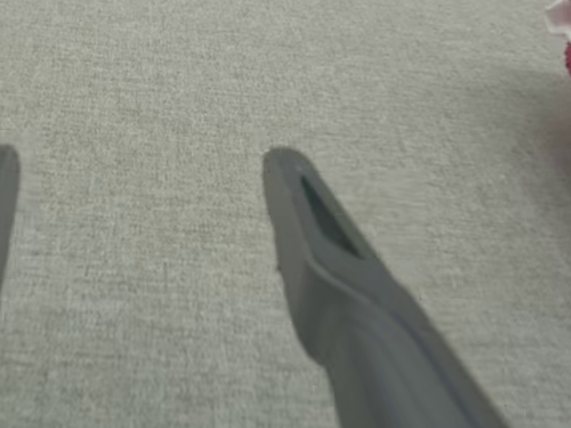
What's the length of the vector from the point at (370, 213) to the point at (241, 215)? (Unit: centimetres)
3.9 cm
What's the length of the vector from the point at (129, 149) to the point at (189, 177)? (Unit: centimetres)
2.1 cm
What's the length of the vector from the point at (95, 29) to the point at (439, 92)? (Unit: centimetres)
13.1 cm
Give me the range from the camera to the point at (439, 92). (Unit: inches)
9.9 in
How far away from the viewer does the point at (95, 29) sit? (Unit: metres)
0.234 m
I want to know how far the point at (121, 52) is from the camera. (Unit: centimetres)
22.7 cm
